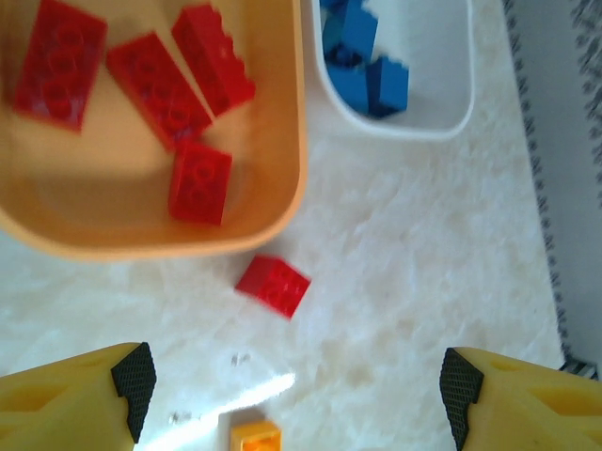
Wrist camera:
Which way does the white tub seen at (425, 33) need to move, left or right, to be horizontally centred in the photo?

Left.

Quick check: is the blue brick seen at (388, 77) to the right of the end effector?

Yes.

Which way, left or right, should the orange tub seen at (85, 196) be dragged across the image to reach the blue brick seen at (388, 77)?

Right.

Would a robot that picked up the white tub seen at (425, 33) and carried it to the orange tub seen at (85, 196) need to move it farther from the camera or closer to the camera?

Closer.

